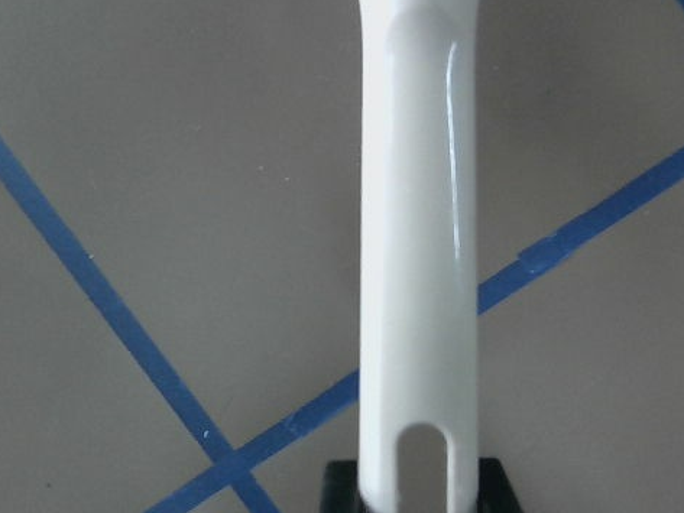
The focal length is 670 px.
What's the spatial distance between the surface at (272, 403) and the surface at (324, 281)?
Answer:
5.2 cm.
Which one is closer to the lens, the surface at (545, 72) or the surface at (469, 192), in this image?
Answer:
The surface at (469, 192).
Find the depth of the surface at (83, 499).
Answer:
26.6 cm.
For this image, determine the depth of the surface at (272, 403).
Answer:
25.8 cm.
Under 54 cm from the camera, the surface at (516, 256)? Reply YES or NO.
Answer:
YES.
Can you tell how far the surface at (571, 94) is from the camera?
Answer:
23.7 cm.
Work out how far the surface at (324, 281) is from the camera's viewpoint.
Answer:
25.0 cm.
